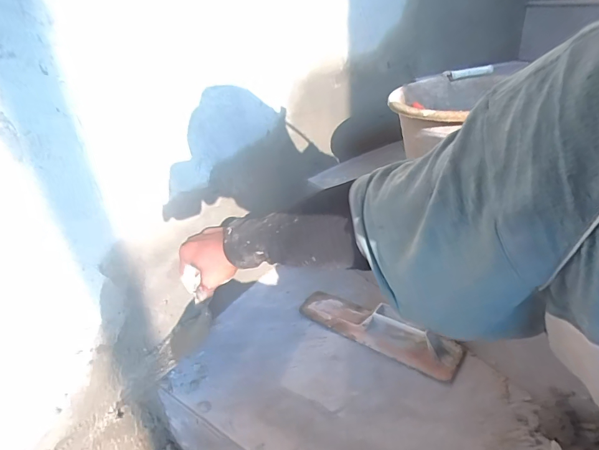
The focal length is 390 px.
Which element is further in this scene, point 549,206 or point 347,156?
point 347,156

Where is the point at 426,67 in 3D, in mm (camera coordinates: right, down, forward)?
(356, -440, 1079)

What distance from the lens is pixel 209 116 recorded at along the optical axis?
604mm

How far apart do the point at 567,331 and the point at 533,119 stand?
0.459 feet

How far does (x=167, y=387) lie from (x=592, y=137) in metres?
0.613

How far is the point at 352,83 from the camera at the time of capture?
0.894 meters

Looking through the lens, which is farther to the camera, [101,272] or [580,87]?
[101,272]

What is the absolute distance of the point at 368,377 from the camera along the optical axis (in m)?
0.588

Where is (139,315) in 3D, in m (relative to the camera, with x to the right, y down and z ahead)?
(-0.236, 0.133, 0.572)

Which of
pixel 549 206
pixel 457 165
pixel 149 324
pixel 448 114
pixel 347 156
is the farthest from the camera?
pixel 347 156

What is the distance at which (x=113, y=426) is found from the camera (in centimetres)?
56.2

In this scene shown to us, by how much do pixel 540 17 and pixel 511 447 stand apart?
1.416 metres

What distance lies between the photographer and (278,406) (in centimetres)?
55.6

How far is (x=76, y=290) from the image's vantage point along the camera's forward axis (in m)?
0.476

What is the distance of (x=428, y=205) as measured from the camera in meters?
0.305

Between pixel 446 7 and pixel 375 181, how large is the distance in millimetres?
948

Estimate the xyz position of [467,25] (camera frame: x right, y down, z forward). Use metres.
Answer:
(0.510, -0.602, 1.166)

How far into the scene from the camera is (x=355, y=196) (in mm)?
415

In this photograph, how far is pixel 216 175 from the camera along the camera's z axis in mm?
661

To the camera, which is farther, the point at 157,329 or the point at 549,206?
the point at 157,329

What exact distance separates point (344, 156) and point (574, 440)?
0.665 m

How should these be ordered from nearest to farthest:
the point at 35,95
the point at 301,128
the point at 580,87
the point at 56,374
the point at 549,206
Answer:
the point at 580,87, the point at 549,206, the point at 35,95, the point at 56,374, the point at 301,128

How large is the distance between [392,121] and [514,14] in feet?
2.271
